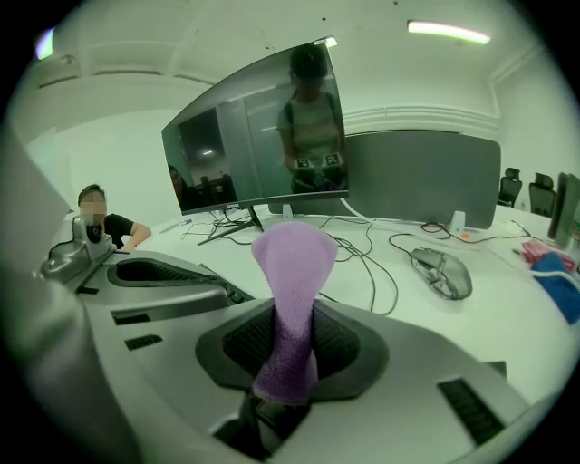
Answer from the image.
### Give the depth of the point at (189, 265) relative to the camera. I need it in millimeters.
Approximately 102 mm.

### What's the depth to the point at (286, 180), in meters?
Approximately 0.307 m.

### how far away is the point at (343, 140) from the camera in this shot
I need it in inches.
Approximately 9.2 in.

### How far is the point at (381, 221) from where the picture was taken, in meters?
Approximately 0.359 m.

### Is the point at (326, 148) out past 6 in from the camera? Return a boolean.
True

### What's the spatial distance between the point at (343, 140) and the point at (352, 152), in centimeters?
Approximately 12.1 cm.

